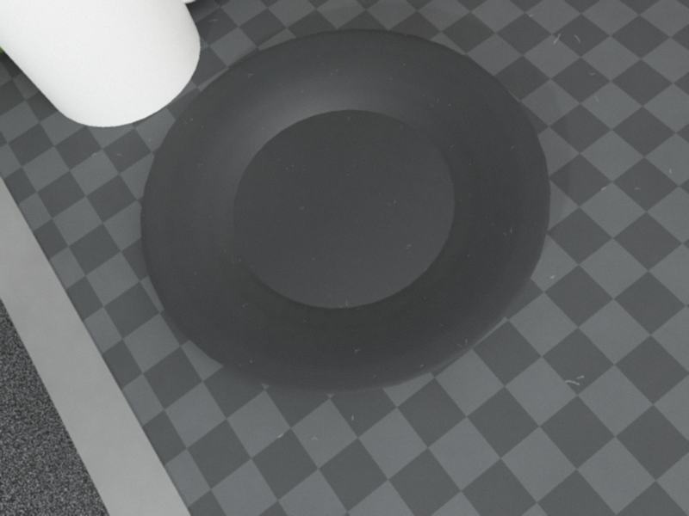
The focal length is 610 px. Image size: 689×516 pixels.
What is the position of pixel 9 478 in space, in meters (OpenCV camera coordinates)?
(-0.456, 0.301, 0.833)

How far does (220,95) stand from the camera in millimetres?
305

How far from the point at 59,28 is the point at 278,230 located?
12.7 cm

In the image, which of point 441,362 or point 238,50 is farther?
point 238,50

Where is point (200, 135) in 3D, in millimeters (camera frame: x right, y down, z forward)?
(-71, -60, 299)

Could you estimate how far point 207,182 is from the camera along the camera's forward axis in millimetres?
292

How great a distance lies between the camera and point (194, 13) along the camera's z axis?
13.78 inches

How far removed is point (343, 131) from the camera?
11.83 inches

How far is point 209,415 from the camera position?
258mm

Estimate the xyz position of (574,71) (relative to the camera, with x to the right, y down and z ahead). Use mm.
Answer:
(114, -92, 301)

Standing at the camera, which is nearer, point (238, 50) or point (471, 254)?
point (471, 254)

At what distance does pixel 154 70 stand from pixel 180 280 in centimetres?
11.3

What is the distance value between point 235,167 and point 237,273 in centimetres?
5.6

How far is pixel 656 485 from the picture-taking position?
0.226 m

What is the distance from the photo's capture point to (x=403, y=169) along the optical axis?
28.8 cm

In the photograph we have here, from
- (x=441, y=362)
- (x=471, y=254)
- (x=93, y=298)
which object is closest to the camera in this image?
(x=441, y=362)

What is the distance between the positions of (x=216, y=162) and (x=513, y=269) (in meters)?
0.148

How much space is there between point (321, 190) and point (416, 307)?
0.075 m

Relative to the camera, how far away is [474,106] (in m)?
0.286

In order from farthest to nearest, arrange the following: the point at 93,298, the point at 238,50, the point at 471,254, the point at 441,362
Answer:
the point at 238,50, the point at 93,298, the point at 471,254, the point at 441,362

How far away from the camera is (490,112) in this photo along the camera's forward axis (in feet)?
0.925

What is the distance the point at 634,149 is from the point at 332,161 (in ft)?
0.459
